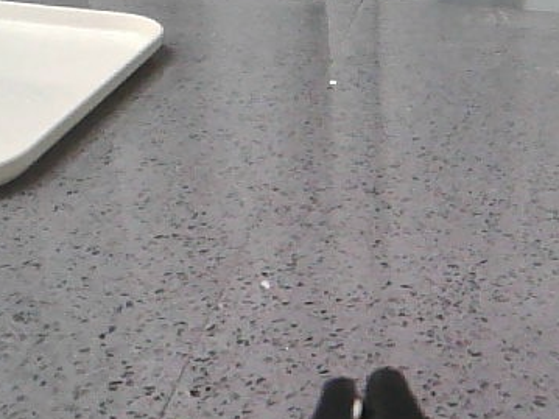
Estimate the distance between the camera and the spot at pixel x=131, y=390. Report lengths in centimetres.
21.4 cm
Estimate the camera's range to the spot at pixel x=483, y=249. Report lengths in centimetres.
27.7 cm
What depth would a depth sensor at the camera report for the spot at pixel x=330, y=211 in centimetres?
30.2 cm
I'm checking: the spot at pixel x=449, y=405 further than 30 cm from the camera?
No
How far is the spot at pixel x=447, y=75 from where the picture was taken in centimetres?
44.2 cm
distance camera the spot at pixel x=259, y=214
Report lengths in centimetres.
29.9 cm
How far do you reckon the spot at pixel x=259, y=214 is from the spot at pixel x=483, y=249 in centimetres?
8.7 cm
